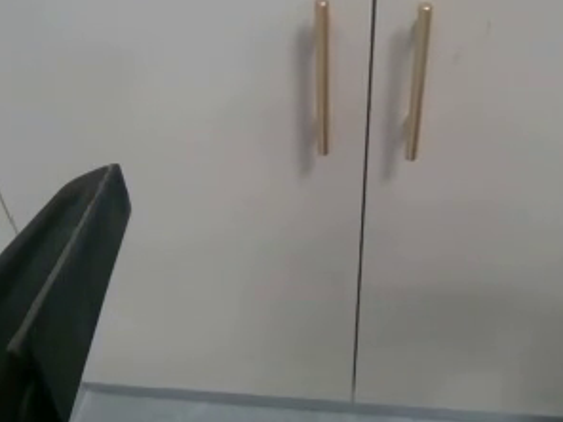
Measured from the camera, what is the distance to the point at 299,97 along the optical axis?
565 mm

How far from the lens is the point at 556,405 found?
2.719 ft

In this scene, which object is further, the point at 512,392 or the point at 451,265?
the point at 512,392

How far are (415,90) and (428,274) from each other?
25.5cm

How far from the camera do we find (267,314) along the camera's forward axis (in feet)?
2.519

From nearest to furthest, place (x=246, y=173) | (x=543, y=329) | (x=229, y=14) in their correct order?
(x=229, y=14) → (x=246, y=173) → (x=543, y=329)

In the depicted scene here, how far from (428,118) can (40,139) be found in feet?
1.271

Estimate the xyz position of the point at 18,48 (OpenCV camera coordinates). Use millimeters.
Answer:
(-241, -148, 568)

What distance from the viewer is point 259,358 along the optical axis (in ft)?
2.714

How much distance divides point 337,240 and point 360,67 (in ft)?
0.689

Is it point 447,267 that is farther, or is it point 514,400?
point 514,400

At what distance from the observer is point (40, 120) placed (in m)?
0.617

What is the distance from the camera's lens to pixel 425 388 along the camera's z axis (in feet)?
2.735

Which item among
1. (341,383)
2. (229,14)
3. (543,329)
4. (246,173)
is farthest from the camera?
(341,383)

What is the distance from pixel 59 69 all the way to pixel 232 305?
0.342 metres

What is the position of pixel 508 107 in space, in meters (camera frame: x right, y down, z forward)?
(0.206, -0.094, 0.545)

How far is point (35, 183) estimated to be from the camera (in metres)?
0.670

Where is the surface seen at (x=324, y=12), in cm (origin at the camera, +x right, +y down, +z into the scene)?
(3.4, -15.8, 48.6)

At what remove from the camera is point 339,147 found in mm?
595

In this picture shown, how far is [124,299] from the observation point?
0.776 meters

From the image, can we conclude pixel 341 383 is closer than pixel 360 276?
No

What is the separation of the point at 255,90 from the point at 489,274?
13.29 inches

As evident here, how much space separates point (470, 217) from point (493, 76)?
163mm
